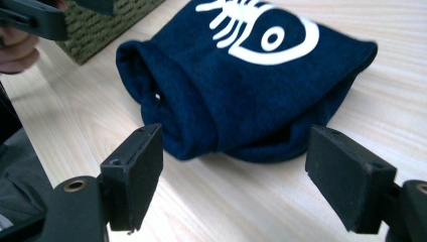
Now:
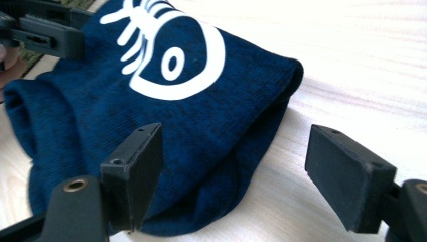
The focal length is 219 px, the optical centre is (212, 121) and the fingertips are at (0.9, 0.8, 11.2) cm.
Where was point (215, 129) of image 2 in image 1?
[312, 81]
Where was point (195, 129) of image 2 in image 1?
[292, 82]
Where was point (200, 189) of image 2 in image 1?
[293, 125]
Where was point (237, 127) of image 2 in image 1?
[329, 81]
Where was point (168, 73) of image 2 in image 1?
[267, 45]
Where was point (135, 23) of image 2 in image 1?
[227, 13]
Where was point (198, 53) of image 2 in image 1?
[297, 31]
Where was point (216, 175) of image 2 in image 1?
[305, 117]
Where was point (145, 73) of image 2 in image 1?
[245, 44]
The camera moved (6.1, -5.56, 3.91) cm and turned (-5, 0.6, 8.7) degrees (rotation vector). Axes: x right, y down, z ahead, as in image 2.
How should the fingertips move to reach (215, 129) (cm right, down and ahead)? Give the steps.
Same point in image 1: (312, 81)
Lens distortion: small
Without the rotation = (312, 81) rotated by (5, -0.6, -8.7) degrees = (303, 46)
Parallax in x = 303 − 215 = 88 px
Pixels from centre = 303 − 212 = 91 px
Depth = (focal length × move right − pixels from centre × move ahead) ÷ parallax = (219 × 6.1 − 91 × 3.91) ÷ 88 = (1335.9 − 355.81) ÷ 88 = 980.09 ÷ 88 = 11.1 cm
Right of the camera = (x − centre x) × depth ÷ focal length = (215 − 212) × 11.1 ÷ 219 = 0.2 cm
Down from the camera = (y − centre y) × depth ÷ focal length = (129 − 121) × 11.1 ÷ 219 = 0.4 cm
Offset = (right, down, depth) − fingertips = (0.2, 0.4, 11.1) − (0.9, 0.8, 11.2) = (-0.7, -0.4, -0.1) cm
If I closed now, would that point be between the fingertips? yes
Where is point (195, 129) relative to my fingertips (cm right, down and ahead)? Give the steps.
Same point in image 1: (292, 82)
Lens distortion: small
Without the rotation = (292, 82) rotated by (5, -0.6, -8.7) degrees = (283, 50)
Parallax in x = 283 − 195 = 88 px
Pixels from centre = 283 − 212 = 71 px
Depth = (focal length × move right − pixels from centre × move ahead) ÷ parallax = (219 × 6.1 − 71 × 3.91) ÷ 88 = (1335.9 − 277.61) ÷ 88 = 1058.29 ÷ 88 = 12.0 cm
Right of the camera = (x − centre x) × depth ÷ focal length = (195 − 212) × 12.0 ÷ 219 = -0.9 cm
Down from the camera = (y − centre y) × depth ÷ focal length = (129 − 121) × 12.0 ÷ 219 = 0.4 cm
Offset = (right, down, depth) − fingertips = (-0.9, 0.4, 12.0) − (0.9, 0.8, 11.2) = (-1.8, -0.4, 0.8) cm
If I closed now, would that point be between the fingertips? maybe
